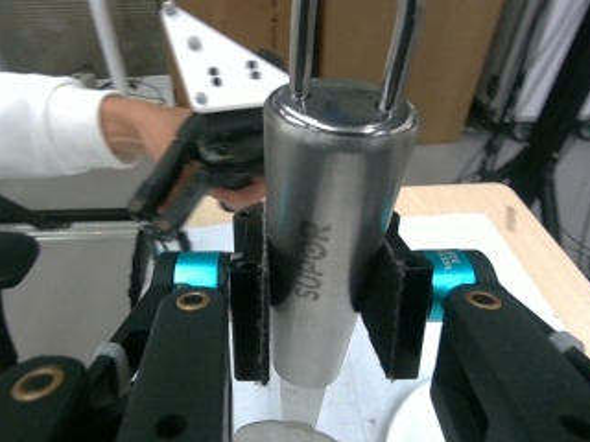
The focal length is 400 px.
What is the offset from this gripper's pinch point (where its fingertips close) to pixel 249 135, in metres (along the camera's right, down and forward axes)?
(-0.031, -0.060, 0.138)

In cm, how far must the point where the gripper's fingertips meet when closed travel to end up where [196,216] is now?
53.6

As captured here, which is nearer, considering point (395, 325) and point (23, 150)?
point (395, 325)

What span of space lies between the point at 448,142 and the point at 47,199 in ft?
6.258

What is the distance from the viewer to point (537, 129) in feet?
4.382

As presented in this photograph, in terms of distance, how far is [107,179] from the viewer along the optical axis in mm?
1751

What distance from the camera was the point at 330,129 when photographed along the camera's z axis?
0.067 metres

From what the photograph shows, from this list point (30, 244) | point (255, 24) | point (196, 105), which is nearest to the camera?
point (196, 105)

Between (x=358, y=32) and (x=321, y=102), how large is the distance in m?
1.810

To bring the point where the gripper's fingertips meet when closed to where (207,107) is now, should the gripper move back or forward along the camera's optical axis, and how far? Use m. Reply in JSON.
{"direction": "forward", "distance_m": 0.092}

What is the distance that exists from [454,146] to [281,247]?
2.129 metres

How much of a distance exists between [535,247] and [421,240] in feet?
0.565

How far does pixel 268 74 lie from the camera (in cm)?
21.3

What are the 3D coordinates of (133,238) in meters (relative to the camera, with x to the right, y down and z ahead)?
(-0.607, 0.066, 1.472)

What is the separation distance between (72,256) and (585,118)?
2348mm

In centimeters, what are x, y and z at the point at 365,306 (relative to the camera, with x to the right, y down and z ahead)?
(1.8, 2.2, 10.5)

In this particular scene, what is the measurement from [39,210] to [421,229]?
4.917 ft

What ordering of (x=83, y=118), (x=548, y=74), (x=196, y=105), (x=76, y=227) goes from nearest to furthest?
(x=196, y=105) → (x=83, y=118) → (x=76, y=227) → (x=548, y=74)

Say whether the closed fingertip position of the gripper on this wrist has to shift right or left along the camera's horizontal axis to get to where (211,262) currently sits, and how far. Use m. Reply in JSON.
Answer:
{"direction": "left", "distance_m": 0.020}

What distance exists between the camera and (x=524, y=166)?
1.405 metres

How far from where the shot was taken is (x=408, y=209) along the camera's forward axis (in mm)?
664

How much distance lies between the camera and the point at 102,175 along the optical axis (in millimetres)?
1768

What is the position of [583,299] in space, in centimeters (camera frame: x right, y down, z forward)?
(36.4, 9.9, 52.6)

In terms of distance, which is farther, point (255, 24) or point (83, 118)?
point (255, 24)

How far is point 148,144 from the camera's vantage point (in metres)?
0.316

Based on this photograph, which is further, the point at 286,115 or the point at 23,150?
the point at 23,150

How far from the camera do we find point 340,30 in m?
1.664
